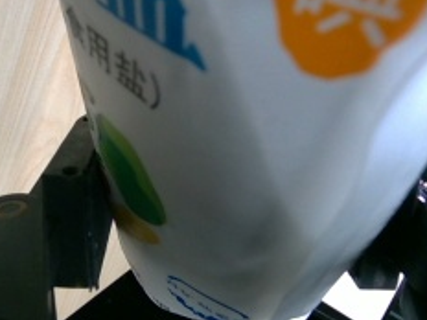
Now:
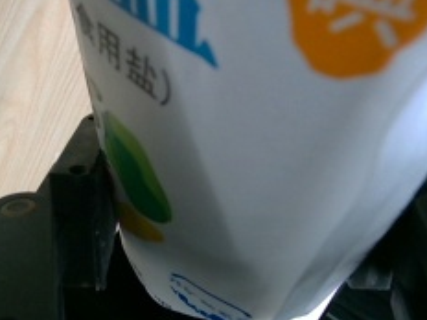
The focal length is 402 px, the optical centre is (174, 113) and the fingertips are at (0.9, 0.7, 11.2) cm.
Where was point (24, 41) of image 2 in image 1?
[59, 62]
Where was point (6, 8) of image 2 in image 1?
[39, 31]
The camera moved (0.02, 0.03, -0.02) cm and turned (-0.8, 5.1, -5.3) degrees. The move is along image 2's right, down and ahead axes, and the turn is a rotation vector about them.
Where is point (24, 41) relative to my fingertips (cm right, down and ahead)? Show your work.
Same point in image 1: (59, 62)
Lens distortion: small
Corrected for the turn = (59, 62) rotated by (0.8, -5.1, 5.3) degrees = (25, 42)
Shift in x = 25 - 24 = 1 px, too small to triangulate
Depth by eye: about 22.8 cm
Right of the camera = (x - centre x) * depth / focal length = (24 - 174) * 22.8 / 402 = -8.5 cm
Down from the camera = (y - centre y) * depth / focal length = (41 - 113) * 22.8 / 402 = -4.1 cm
From the fingertips = (right, down, depth) - fingertips = (-8.5, -4.1, 22.8) - (0.9, 0.7, 11.2) = (-9.4, -4.8, 11.6) cm
Would closing now pinch that exact spot? no
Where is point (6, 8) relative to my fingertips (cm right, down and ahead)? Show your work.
Same point in image 1: (39, 31)
Lens distortion: small
Corrected for the turn = (39, 31) rotated by (0.8, -5.1, 5.3) degrees = (6, 8)
Shift in x = 6 - 6 = 0 px, too small to triangulate
Depth by eye: about 20.4 cm
Right of the camera = (x - centre x) * depth / focal length = (6 - 174) * 20.4 / 402 = -8.5 cm
Down from the camera = (y - centre y) * depth / focal length = (8 - 113) * 20.4 / 402 = -5.3 cm
From the fingertips = (right, down, depth) - fingertips = (-8.5, -5.3, 20.4) - (0.9, 0.7, 11.2) = (-9.4, -6.0, 9.2) cm
Would closing now pinch that exact spot? no
